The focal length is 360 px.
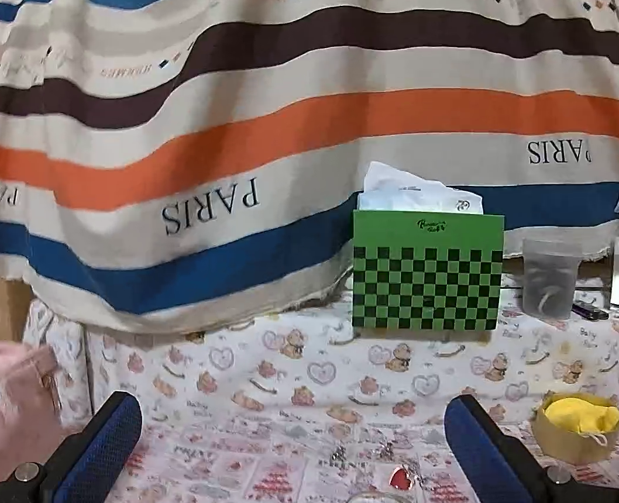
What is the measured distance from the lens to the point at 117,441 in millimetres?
79

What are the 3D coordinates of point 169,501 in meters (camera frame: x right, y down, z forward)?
(-0.132, 0.235, 0.261)

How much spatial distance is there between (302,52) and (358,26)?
93 mm

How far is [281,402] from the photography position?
1.434 feet

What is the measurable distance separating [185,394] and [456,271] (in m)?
0.39

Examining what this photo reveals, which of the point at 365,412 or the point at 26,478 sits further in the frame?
the point at 365,412

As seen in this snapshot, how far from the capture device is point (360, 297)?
0.39m

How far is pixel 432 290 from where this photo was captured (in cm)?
38.0

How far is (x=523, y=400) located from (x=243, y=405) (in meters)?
0.39

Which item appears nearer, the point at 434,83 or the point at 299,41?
the point at 299,41

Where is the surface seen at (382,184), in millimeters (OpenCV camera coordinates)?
(94, -87, 451)

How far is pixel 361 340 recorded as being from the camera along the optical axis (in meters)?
0.42

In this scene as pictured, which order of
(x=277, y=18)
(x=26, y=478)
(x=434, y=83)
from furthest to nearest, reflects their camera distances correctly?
(x=434, y=83) > (x=277, y=18) > (x=26, y=478)

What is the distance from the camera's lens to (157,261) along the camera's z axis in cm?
39.4

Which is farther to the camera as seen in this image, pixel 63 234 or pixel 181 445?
pixel 63 234

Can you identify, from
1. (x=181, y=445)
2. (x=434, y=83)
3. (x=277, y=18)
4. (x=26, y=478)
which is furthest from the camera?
(x=434, y=83)

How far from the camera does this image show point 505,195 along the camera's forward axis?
46.8 centimetres

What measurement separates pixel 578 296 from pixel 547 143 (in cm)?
24.7

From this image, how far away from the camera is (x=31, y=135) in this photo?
48.0 centimetres

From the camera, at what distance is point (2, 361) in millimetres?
191

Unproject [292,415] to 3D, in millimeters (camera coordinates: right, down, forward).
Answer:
(-21, 215, 437)

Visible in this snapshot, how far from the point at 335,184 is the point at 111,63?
1.330ft

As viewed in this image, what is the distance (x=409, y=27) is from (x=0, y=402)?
0.62m
